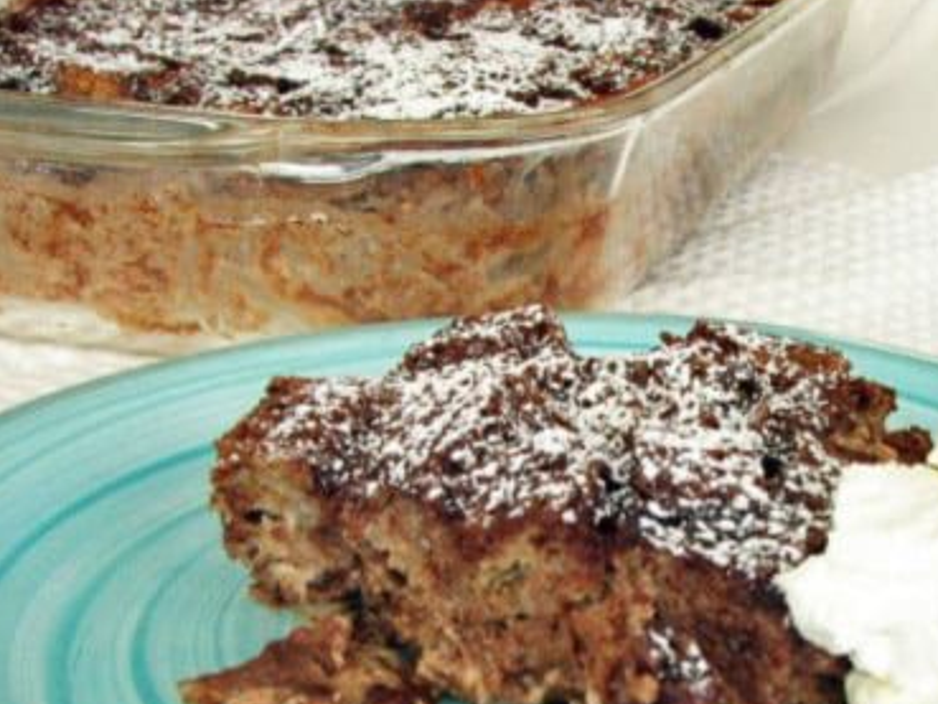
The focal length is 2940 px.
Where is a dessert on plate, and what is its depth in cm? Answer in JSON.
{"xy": [560, 565], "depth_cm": 41.9}
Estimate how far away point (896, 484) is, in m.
0.414
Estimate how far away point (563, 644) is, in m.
0.427
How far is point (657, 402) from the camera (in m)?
0.442
